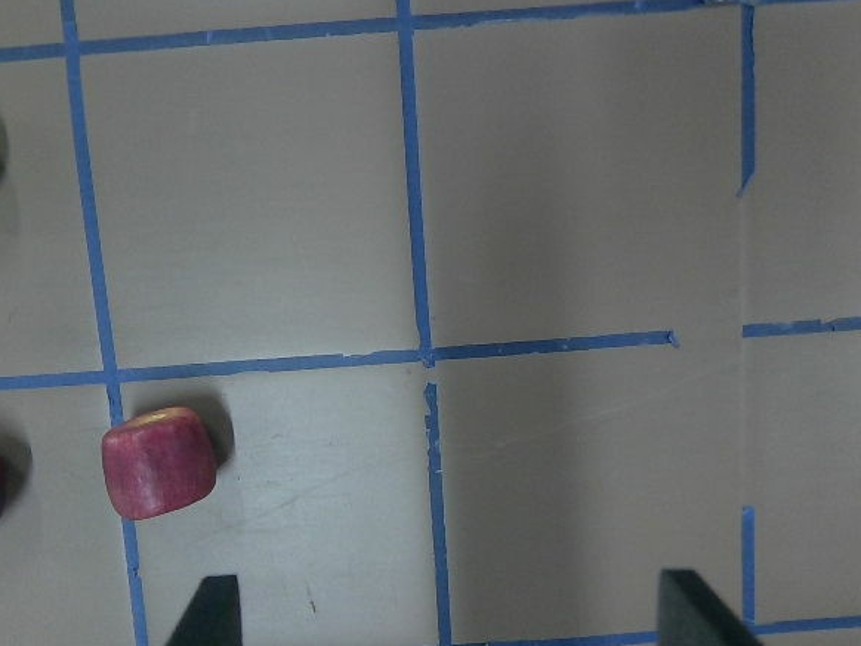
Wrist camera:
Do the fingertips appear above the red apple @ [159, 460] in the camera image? No
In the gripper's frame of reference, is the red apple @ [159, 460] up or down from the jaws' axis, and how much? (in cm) 5.6 cm down
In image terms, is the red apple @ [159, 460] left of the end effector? Yes
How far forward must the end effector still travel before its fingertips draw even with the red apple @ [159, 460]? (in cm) 29.4 cm
